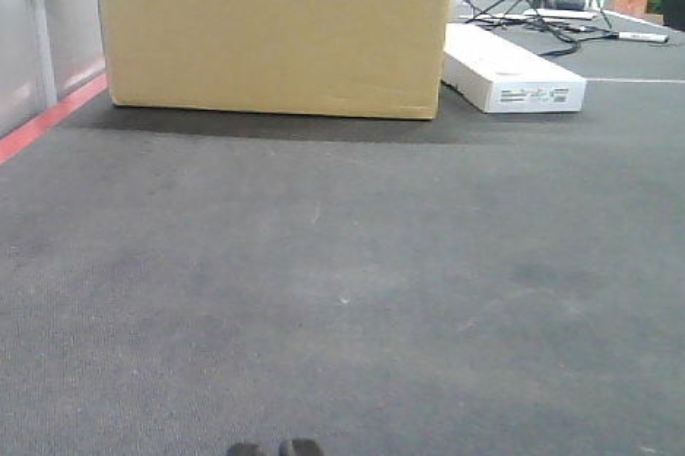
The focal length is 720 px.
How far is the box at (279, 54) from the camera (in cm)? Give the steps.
Actual size ≈ 44.9 cm
Edges: (105, 54), (441, 54)
Size in pixels = 441 - 105 = 336 px
Depth = focal length × actual size / size in pixels = 720 × 44.9 / 336 = 96.2 cm
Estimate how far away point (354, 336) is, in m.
0.47
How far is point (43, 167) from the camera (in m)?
0.79
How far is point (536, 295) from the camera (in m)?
0.53
